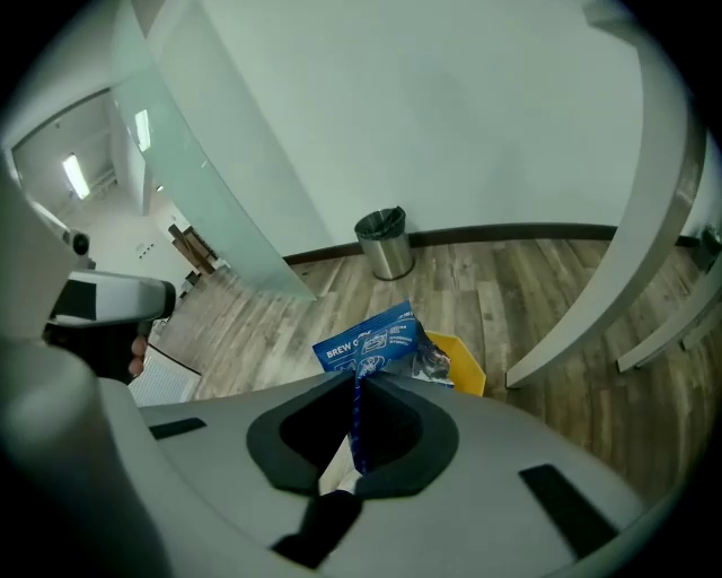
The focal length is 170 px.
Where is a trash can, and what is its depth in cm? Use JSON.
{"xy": [385, 221], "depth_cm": 82.4}
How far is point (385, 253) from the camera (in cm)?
76.8
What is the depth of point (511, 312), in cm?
52.3
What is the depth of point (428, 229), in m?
0.881
